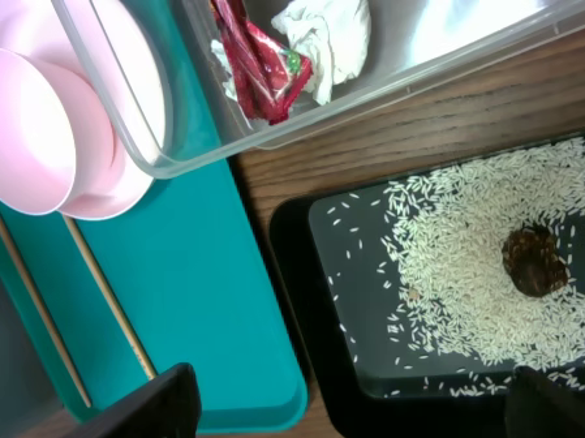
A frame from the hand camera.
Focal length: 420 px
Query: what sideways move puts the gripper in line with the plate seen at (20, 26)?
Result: 26.0 cm left
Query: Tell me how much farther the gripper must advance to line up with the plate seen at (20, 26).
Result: About 29.0 cm
